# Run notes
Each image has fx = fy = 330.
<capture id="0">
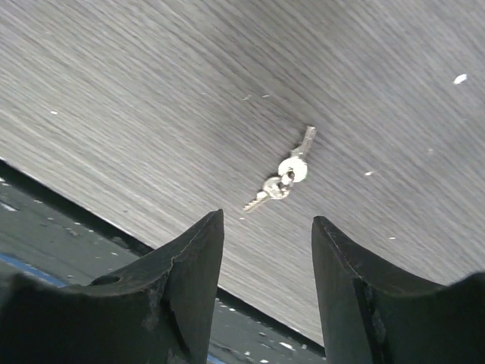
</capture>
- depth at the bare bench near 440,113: 15.3 cm
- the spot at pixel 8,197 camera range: 21.1 cm
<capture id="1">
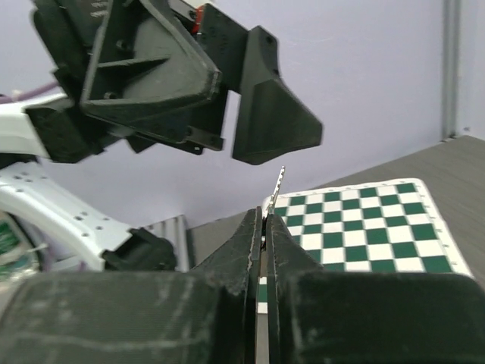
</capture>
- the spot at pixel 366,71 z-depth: 73.6 cm
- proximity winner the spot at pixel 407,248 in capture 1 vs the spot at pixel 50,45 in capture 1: the spot at pixel 50,45 in capture 1
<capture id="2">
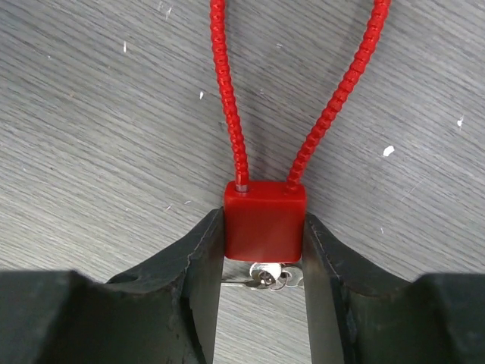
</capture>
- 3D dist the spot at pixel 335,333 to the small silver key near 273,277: 9.4 cm
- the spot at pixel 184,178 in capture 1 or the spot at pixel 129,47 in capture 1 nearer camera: the spot at pixel 129,47 in capture 1
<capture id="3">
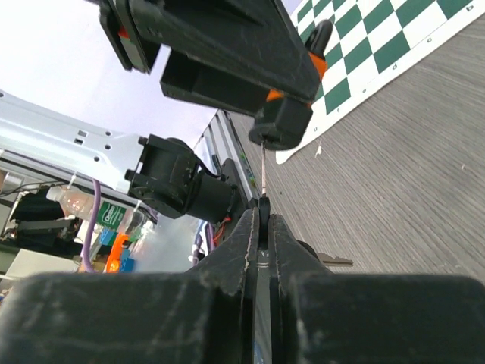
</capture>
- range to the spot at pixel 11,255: 379.7 cm
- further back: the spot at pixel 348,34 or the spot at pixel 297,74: the spot at pixel 348,34
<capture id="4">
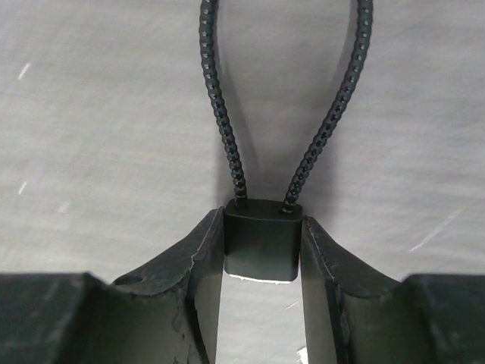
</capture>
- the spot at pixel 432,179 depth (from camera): 13.4 cm
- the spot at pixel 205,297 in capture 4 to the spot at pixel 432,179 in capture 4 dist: 10.7 cm
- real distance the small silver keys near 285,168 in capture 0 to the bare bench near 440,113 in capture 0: 8.3 cm
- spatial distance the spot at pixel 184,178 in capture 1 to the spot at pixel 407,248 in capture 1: 48.0 cm
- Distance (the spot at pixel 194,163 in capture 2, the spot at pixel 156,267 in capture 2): 6.9 cm
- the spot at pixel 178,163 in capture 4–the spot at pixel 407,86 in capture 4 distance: 10.1 cm
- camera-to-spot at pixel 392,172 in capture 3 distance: 26.6 cm
